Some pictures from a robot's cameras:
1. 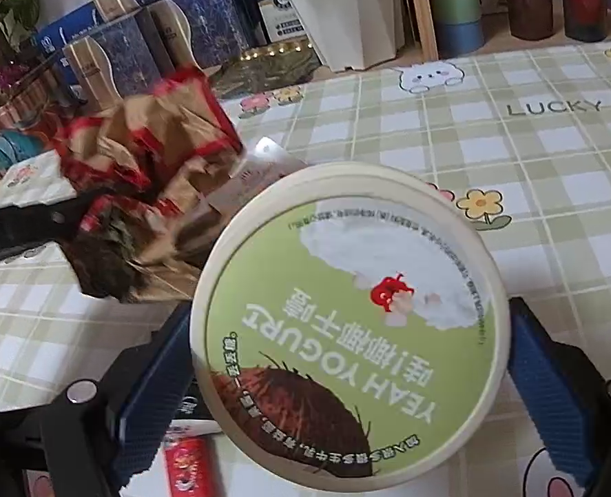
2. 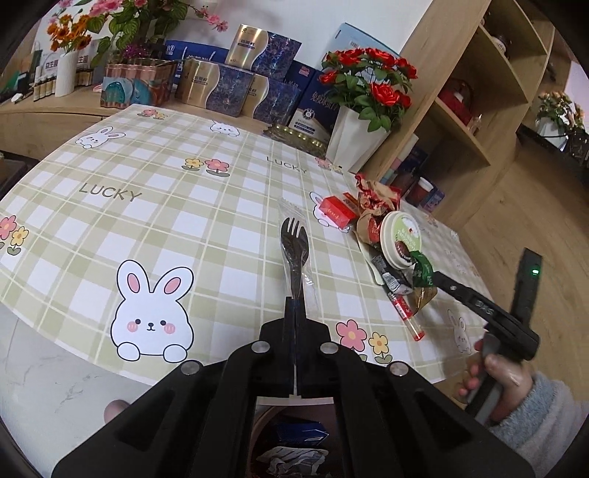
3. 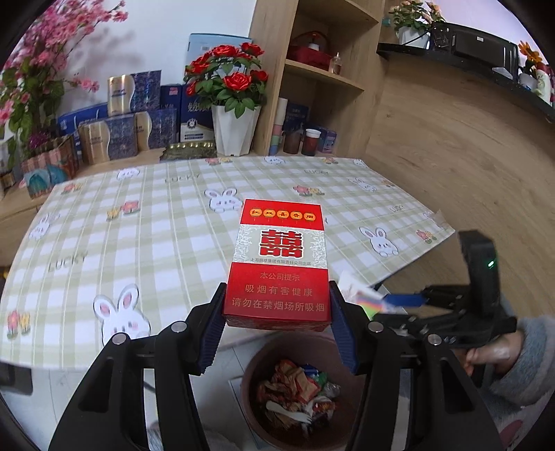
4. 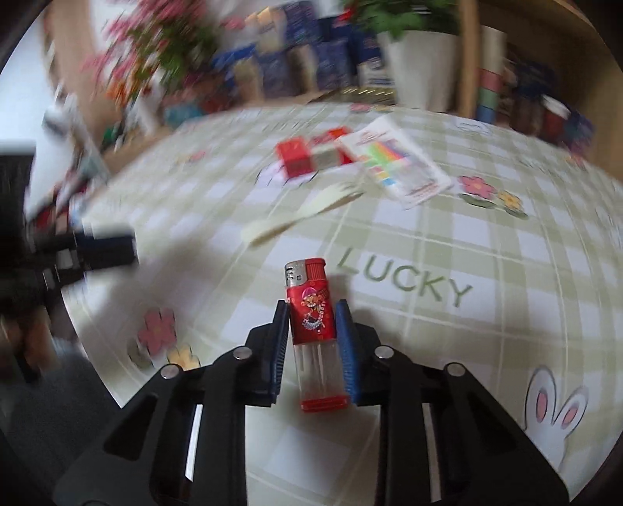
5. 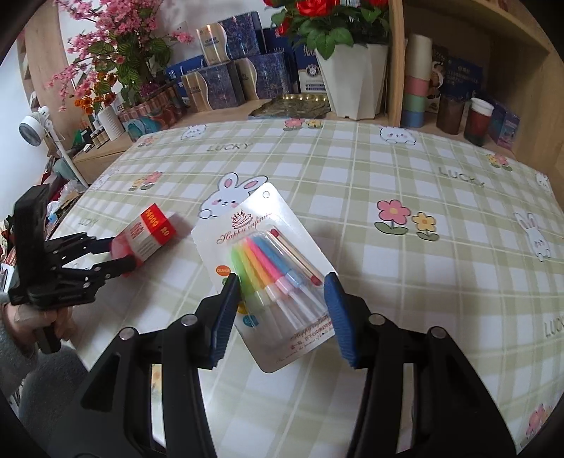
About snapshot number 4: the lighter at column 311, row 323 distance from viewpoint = 12cm.
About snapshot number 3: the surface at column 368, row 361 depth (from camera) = 6cm.
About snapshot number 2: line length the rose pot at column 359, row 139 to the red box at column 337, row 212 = 36cm.
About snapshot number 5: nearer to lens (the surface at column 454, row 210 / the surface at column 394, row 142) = The surface at column 454, row 210.
